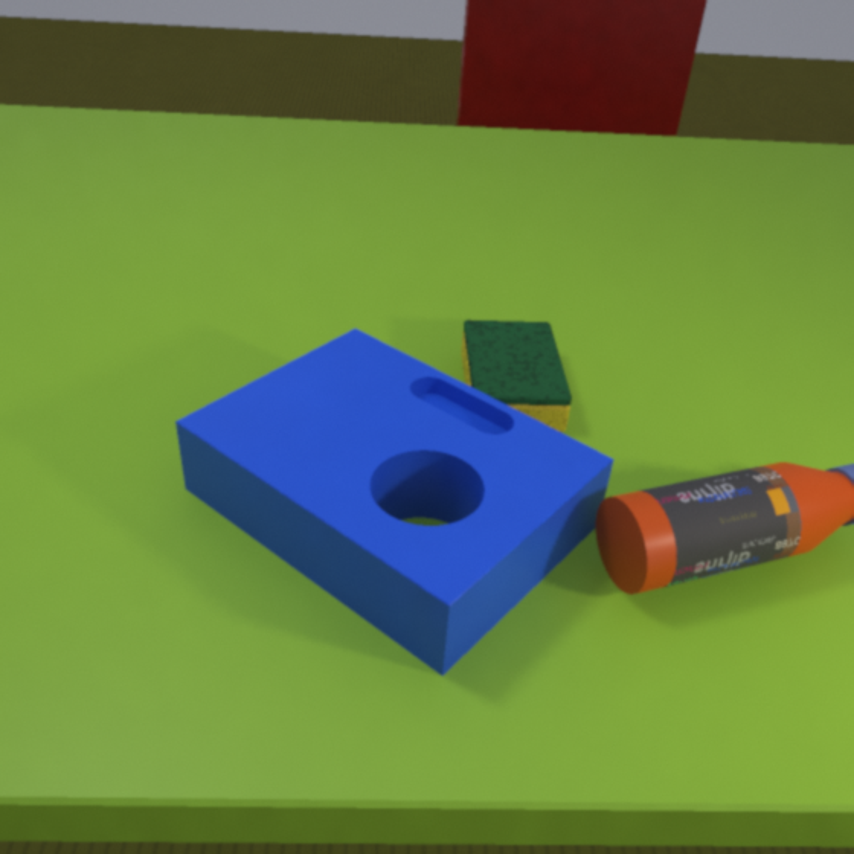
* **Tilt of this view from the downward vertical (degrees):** 53
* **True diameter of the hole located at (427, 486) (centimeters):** 5.3
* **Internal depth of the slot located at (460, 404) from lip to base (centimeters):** 1.1
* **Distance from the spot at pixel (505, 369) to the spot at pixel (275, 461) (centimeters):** 16.8
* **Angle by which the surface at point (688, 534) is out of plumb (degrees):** 45
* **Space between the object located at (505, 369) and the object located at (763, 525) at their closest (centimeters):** 8.8
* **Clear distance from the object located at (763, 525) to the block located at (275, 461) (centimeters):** 0.5
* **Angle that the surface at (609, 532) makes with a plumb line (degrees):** 0
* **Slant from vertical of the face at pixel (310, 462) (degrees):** 90
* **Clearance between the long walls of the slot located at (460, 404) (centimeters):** 2.2
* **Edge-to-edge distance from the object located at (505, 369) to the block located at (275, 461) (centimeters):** 1.7
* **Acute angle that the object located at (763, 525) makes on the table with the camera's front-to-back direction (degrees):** 69
